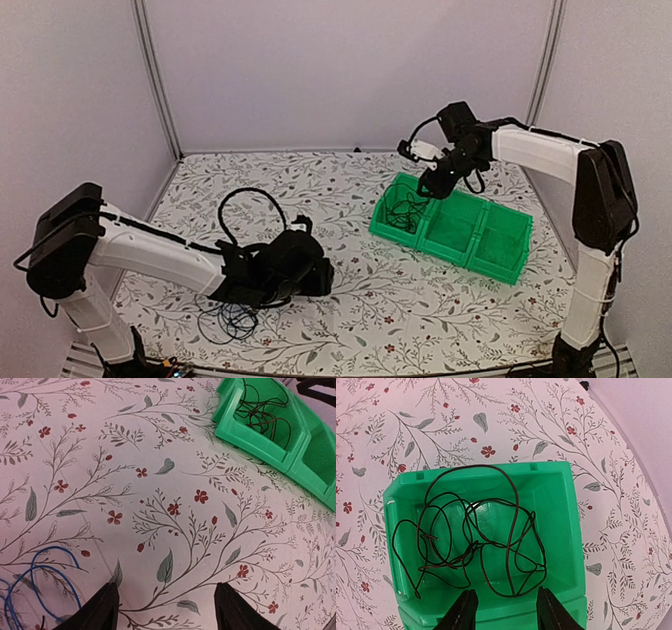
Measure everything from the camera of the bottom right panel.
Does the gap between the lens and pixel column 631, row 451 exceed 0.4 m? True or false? False.
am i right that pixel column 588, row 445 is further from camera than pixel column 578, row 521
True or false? True.
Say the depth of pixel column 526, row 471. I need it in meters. 0.143 m.
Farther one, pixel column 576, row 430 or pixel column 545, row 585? Pixel column 576, row 430.
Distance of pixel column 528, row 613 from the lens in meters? 0.127 m.
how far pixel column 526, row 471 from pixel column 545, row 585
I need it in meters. 0.103 m.
